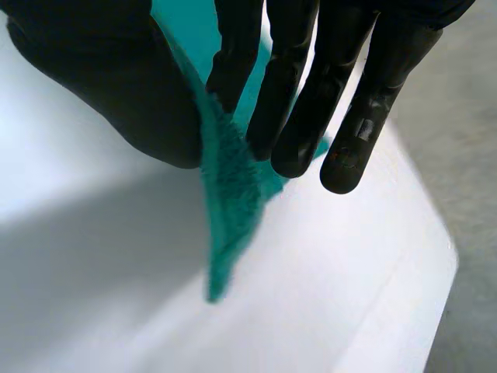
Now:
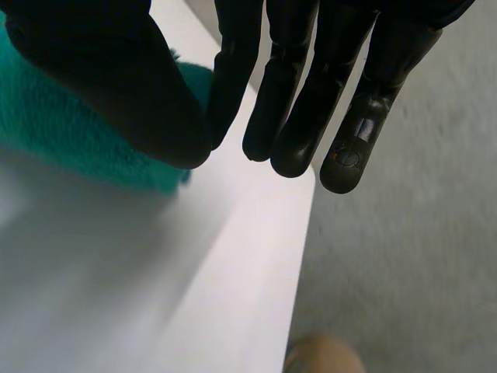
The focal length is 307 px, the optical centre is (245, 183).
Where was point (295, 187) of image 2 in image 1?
[433, 281]
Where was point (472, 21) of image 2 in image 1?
out of view
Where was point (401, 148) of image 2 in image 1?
out of view
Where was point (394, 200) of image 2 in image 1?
out of view
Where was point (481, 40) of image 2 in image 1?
out of view
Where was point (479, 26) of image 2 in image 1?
out of view
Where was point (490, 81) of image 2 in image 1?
out of view
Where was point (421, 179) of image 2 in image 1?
out of view
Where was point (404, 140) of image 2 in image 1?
out of view
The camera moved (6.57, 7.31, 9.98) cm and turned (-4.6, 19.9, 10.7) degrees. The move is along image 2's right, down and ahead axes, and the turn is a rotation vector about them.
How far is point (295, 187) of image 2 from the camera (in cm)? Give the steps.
In image 1: (433, 281)
Lens distortion: small
Without the rotation = (433, 281) rotated by (4.6, -19.9, -10.7) degrees = (316, 221)
Disparity in y = 221 - 187 = 34 px
Pixels from centre = 221 - 183 = 38 px
Depth = (focal length × move down - pixels from centre × move ahead) / disparity = (307 × 7.31 - 38 × 9.98) / 34 = (2244.17 - 379.24) / 34 = 1864.93 / 34 = 54.9 cm
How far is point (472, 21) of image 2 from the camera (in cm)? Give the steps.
In image 1: out of view, so can't triangulate
Estimated depth ≈ 49.6 cm
